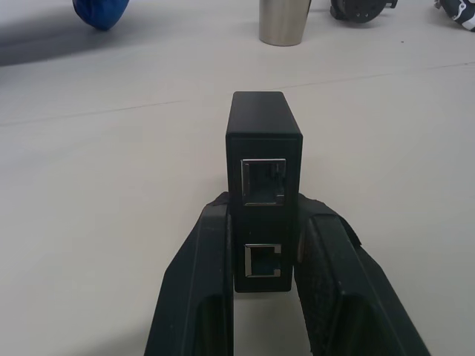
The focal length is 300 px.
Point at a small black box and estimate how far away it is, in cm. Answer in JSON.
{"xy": [263, 133], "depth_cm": 7.7}
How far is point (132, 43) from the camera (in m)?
0.302
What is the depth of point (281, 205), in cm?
8.2
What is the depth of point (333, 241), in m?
0.067
